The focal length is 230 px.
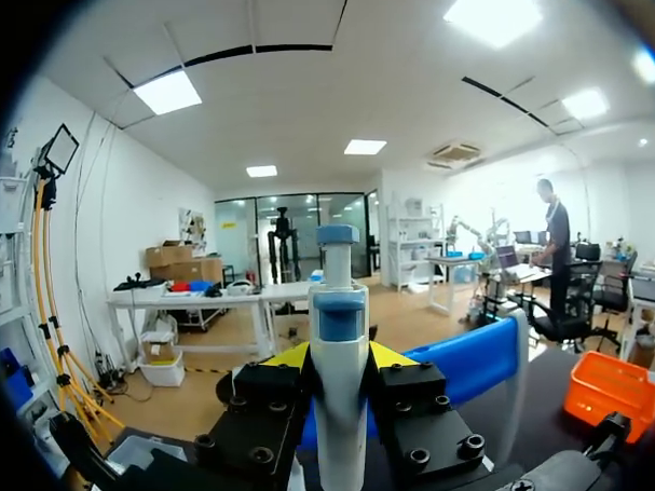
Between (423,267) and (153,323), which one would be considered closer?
(153,323)

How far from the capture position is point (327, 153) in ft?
12.642

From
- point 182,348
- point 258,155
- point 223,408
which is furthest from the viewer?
point 258,155

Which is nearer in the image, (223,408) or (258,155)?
(223,408)

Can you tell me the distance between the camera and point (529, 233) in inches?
151.70

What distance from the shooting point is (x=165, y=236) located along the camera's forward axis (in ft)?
9.850

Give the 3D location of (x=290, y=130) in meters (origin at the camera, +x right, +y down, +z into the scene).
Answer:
(-0.515, -1.591, 2.847)

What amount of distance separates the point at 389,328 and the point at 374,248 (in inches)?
140.86

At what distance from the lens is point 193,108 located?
6.055ft

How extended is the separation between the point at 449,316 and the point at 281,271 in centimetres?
234.9

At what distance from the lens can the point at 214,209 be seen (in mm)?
5467

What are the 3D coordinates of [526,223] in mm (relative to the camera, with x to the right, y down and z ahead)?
(4781, -616, 3999)

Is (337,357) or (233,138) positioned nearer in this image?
(337,357)

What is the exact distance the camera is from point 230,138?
2.808 m

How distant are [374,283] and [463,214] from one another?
2.776m

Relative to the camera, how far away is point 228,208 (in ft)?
18.422

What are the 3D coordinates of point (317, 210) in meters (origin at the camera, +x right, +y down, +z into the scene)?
(-0.253, -0.895, 5.910)

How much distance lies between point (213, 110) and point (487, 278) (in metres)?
3.230

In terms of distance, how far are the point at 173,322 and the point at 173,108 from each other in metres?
2.441

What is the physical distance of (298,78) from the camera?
5.674 ft

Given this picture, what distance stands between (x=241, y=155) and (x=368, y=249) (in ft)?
12.970

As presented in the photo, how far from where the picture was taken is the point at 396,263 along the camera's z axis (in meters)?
4.455

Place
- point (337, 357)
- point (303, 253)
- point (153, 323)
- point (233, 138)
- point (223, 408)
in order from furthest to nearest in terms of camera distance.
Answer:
point (303, 253) > point (233, 138) > point (153, 323) > point (223, 408) > point (337, 357)
